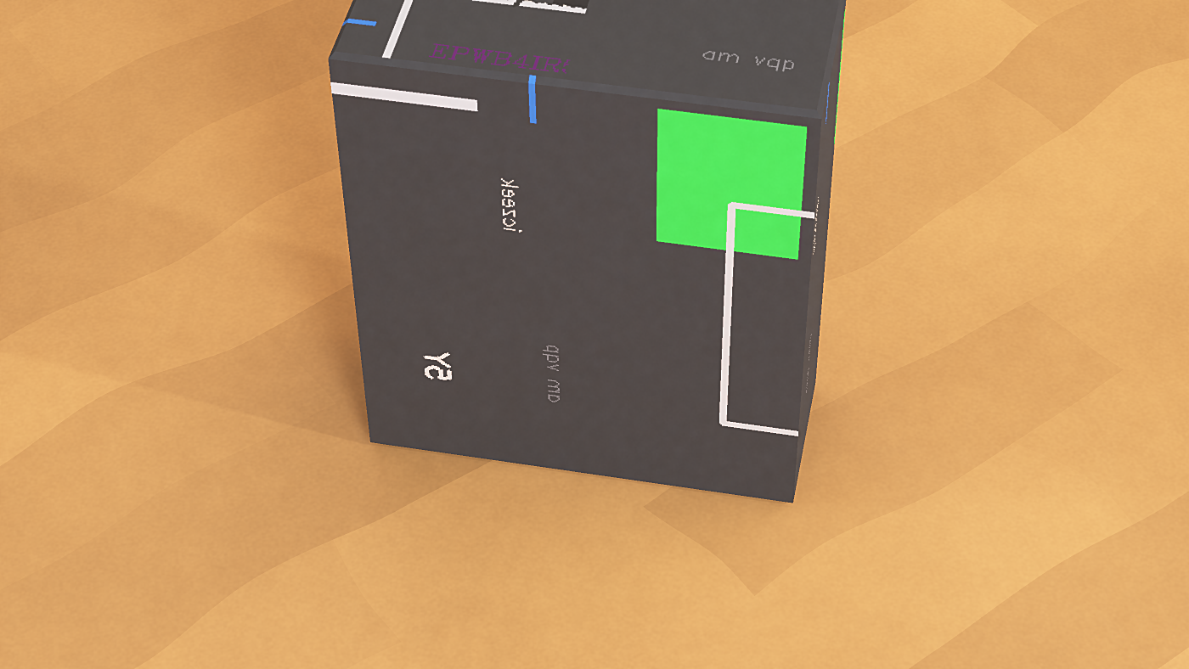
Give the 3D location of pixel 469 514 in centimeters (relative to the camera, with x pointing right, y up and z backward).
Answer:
(-2.0, -2.8, -39.1)

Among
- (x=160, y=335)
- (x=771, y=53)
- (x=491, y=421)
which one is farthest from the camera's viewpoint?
(x=160, y=335)

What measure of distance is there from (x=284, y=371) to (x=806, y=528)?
0.297 ft

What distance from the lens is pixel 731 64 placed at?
34.1 cm

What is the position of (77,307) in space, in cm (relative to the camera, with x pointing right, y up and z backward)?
(-8.7, 0.5, -42.3)

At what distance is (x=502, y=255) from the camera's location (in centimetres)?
36.4

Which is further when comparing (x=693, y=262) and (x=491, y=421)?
(x=491, y=421)

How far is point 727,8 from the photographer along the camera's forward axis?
349mm

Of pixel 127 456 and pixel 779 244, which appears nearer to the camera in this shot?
pixel 779 244

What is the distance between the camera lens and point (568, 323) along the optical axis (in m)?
0.371

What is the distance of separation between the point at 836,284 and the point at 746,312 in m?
0.066

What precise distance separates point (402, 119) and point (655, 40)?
0.037 m

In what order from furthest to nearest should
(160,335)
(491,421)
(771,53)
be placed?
1. (160,335)
2. (491,421)
3. (771,53)

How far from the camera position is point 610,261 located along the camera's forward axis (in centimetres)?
36.0

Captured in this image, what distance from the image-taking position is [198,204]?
440 millimetres

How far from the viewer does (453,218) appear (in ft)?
1.183

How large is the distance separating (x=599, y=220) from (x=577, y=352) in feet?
0.092

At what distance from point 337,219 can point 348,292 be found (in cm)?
1.8

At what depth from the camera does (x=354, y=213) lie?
36.4 centimetres

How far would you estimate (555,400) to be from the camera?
0.384 m

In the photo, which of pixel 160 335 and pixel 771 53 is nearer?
pixel 771 53

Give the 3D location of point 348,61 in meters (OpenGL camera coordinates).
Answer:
(-0.034, 0.037, -0.343)

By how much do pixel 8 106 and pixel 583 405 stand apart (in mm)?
140
